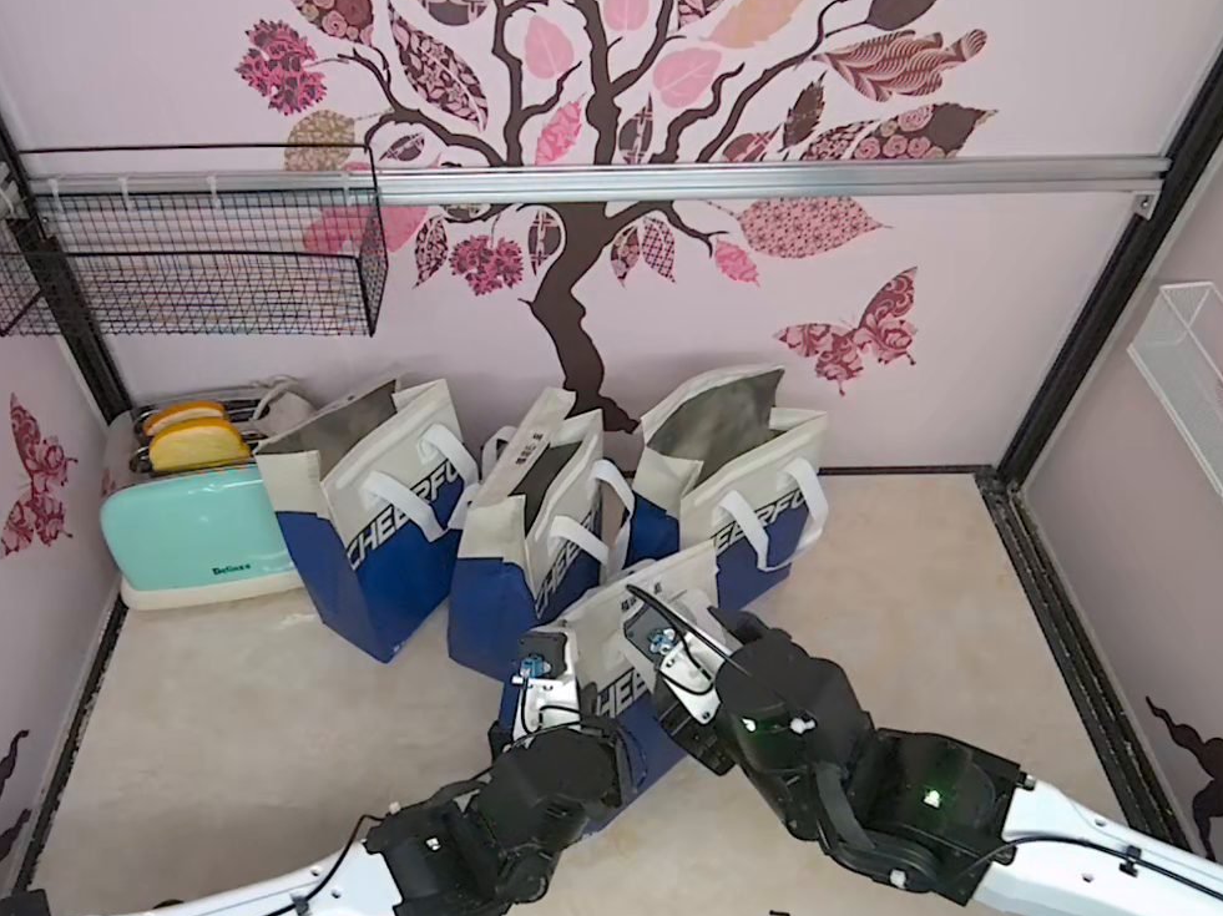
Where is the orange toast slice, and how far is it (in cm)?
(171, 413), 102.6 cm
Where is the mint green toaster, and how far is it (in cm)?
(171, 536), 99.7 cm
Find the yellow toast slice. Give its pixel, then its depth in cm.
(187, 445), 99.7 cm
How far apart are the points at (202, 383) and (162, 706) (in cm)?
41.0
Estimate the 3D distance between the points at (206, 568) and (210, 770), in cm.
23.8
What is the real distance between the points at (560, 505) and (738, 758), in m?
0.362
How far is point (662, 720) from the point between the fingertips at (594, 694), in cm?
13.2
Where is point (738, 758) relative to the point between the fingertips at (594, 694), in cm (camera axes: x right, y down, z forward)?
8.4, 1.5, -17.9
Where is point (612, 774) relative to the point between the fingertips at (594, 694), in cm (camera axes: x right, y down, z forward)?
0.1, 2.1, -19.8
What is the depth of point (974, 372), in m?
1.162
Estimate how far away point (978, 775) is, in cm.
50.2
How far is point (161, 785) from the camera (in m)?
0.955
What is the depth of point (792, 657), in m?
0.515
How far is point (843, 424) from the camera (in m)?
1.198
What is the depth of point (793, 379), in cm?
116.7
